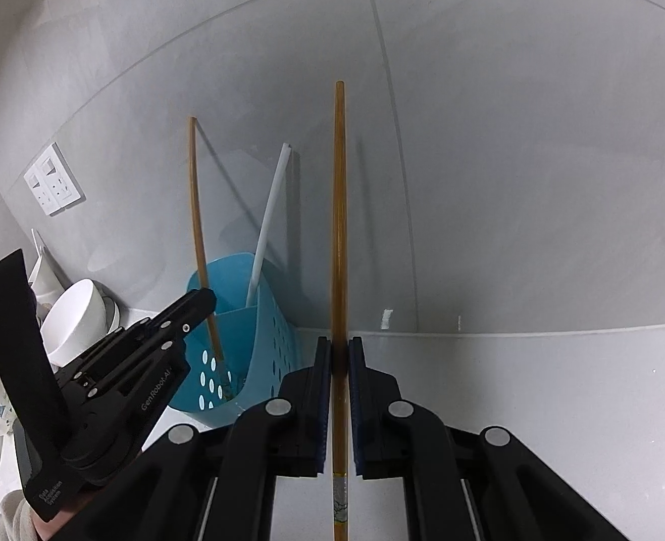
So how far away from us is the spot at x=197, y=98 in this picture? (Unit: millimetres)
192 mm.

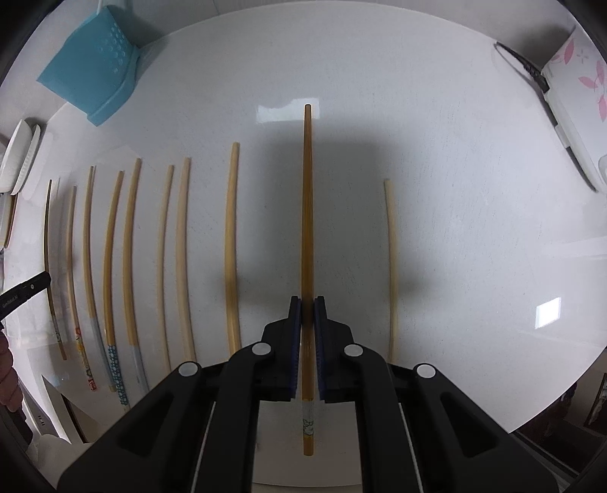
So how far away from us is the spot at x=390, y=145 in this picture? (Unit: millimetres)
156 mm.

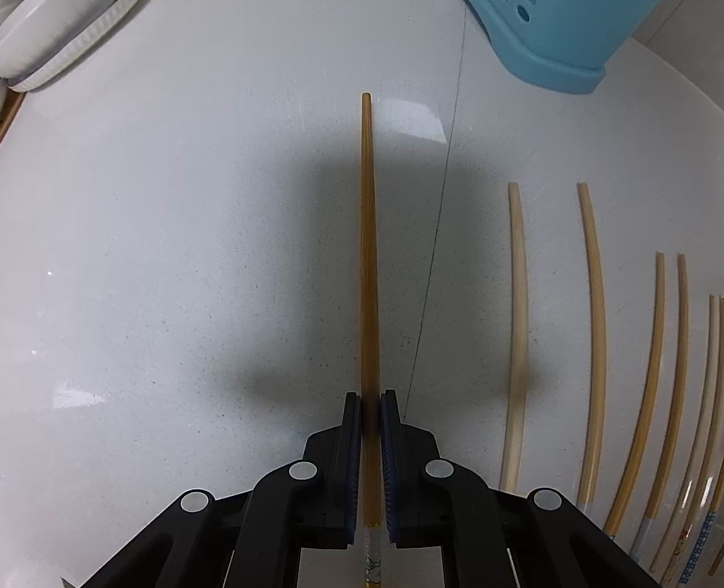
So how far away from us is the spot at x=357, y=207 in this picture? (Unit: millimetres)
151 mm.

